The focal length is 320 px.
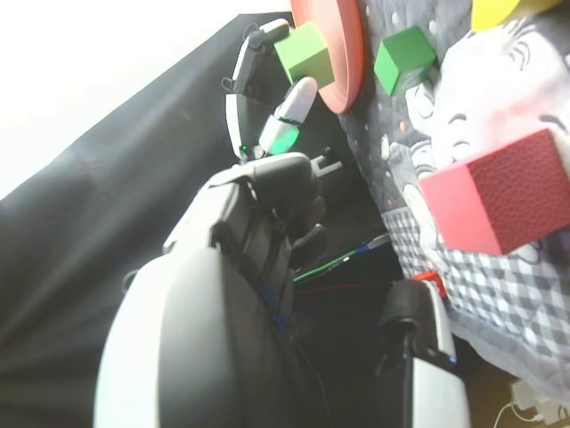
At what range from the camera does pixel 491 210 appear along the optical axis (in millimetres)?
133

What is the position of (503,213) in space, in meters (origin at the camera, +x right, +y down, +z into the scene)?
(0.093, -0.013, 0.133)

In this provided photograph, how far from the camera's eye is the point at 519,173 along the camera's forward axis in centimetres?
13.3

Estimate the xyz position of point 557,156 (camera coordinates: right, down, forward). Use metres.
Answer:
(0.119, -0.039, 0.133)

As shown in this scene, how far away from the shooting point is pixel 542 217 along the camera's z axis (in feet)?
0.438

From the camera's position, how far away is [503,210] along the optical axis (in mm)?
133

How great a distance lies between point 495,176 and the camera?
0.133 metres

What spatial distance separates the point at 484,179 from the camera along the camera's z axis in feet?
0.435

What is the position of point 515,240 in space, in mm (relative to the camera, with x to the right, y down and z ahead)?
(99, -1, 133)

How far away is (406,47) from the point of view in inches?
7.98

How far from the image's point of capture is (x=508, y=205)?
13.3 cm

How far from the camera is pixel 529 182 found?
13.3 cm
